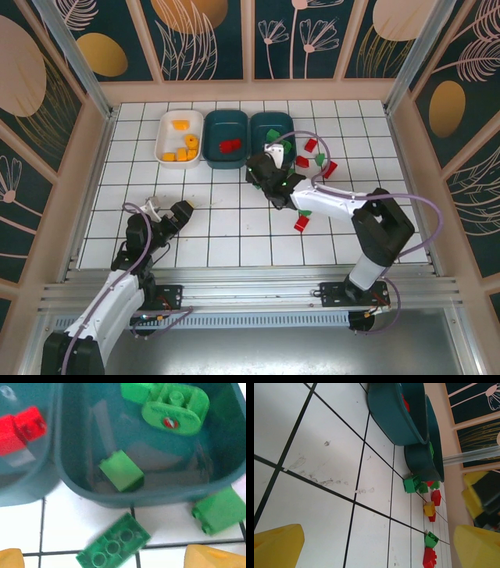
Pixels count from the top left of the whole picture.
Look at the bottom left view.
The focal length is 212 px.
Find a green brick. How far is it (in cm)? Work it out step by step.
Pixel: (222, 509)
Endpoints: (199, 521), (242, 500)
Span in the image = √((242 − 199)² + (521 − 500)²) = 48 px
Actual span ≈ 4.2 cm
Distance = focal length × actual span / span in the image = 212 × 4.2 / 48 = 18.6 cm
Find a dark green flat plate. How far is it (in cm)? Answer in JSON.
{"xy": [112, 548], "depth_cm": 18.8}
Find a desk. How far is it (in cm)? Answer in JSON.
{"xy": [2, 522], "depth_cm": 24.1}
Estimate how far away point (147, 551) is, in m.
0.201
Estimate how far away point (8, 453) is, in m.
0.274
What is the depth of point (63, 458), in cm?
18.6
